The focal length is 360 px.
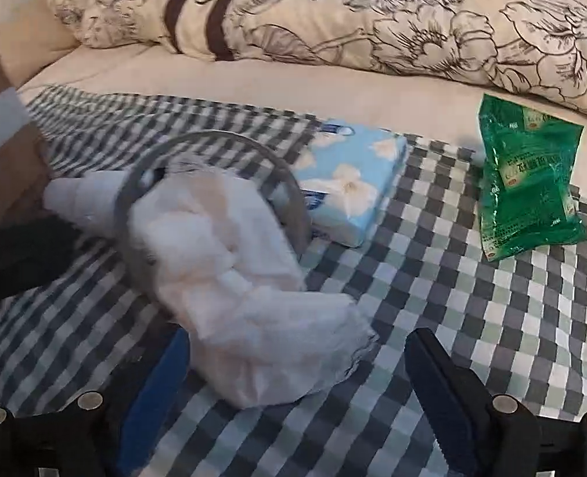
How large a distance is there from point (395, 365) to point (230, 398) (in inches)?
2.61

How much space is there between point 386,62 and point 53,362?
336 millimetres

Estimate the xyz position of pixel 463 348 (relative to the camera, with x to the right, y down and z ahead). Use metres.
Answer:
(0.071, 0.046, 0.134)

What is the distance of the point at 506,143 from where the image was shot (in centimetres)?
15.9

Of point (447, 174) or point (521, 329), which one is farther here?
point (447, 174)

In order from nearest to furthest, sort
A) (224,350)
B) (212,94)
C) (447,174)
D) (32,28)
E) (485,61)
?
(224,350) < (447,174) < (485,61) < (212,94) < (32,28)

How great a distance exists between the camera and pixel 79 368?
15.0 cm

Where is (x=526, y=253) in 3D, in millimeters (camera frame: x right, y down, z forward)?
(119, 8, 156)

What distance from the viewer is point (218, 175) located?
122mm

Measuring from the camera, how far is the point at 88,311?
172 mm

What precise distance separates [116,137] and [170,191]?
217 millimetres

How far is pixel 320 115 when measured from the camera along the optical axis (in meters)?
0.26

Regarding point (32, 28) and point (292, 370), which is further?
point (32, 28)

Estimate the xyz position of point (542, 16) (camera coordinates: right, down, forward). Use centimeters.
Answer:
(20.7, -18.5, 20.1)

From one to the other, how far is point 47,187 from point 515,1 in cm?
40.9

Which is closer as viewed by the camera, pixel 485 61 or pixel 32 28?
pixel 485 61

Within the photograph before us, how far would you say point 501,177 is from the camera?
162 mm

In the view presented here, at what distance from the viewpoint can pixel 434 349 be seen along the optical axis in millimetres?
88

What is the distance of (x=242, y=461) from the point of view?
0.12 metres

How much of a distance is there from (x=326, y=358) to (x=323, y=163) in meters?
0.11

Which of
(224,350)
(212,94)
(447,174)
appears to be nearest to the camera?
(224,350)

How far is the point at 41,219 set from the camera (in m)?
0.07

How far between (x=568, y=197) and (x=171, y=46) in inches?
19.05
